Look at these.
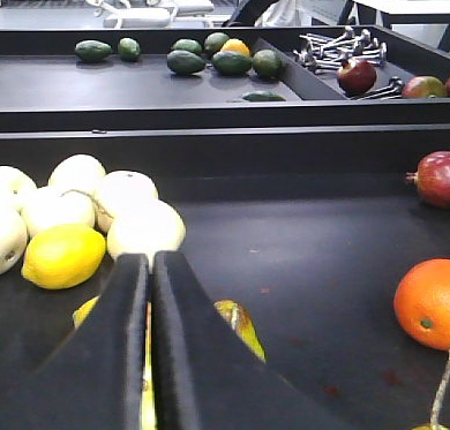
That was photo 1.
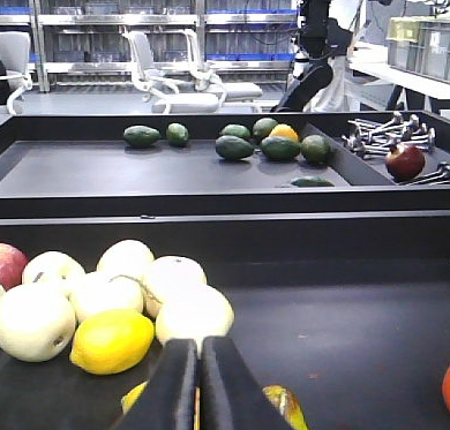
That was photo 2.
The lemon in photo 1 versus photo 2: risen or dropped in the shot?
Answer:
risen
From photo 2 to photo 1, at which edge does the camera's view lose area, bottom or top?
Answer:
top
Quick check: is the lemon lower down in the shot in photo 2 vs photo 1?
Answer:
yes
